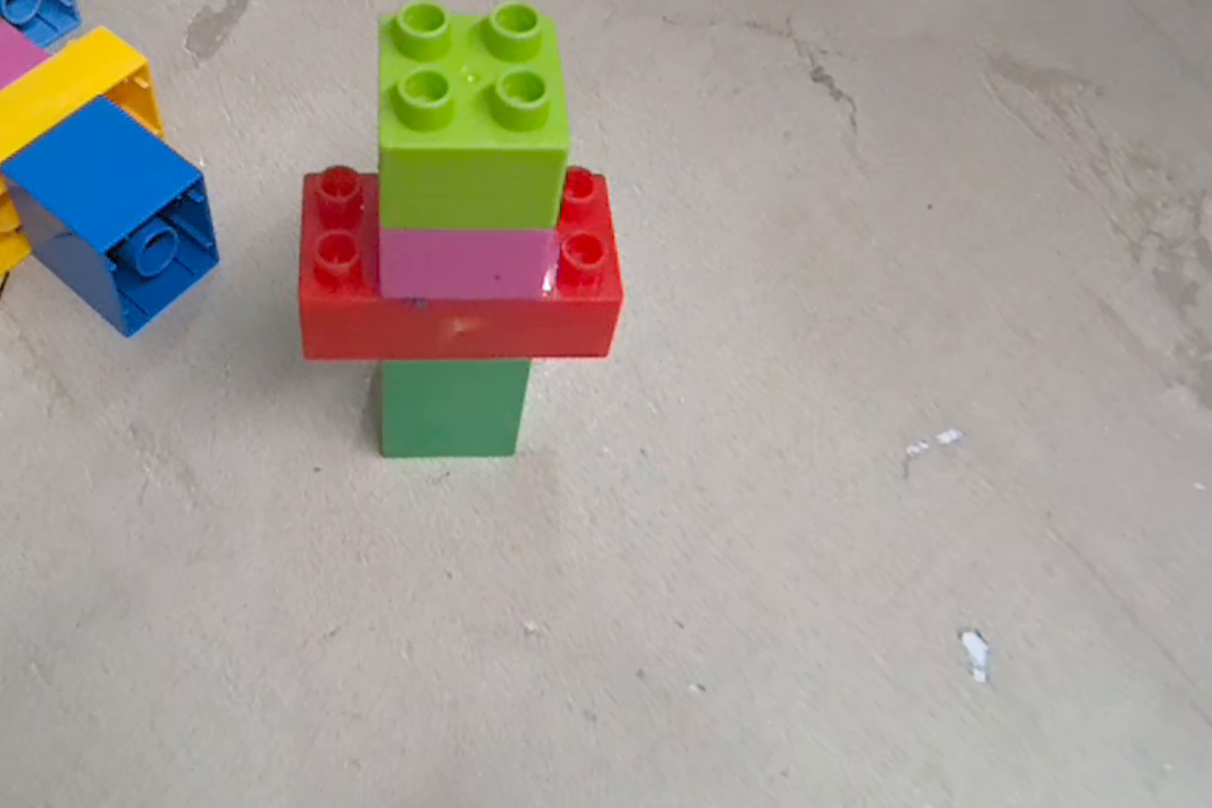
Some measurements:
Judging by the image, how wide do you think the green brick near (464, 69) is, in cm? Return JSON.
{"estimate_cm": 3.0}
